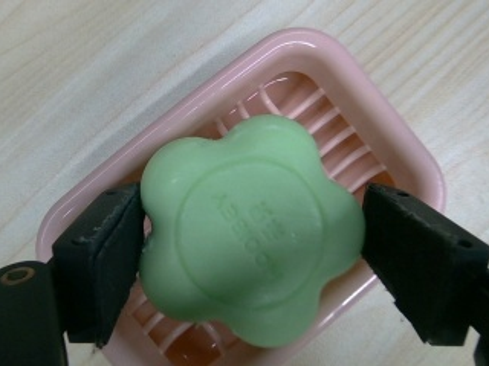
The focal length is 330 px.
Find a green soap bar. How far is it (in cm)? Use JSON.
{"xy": [257, 232], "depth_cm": 7.3}
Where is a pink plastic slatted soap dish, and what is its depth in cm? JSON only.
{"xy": [295, 78], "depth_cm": 12.0}
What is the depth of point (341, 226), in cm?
7.5
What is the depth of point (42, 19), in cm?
13.6
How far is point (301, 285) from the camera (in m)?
0.073
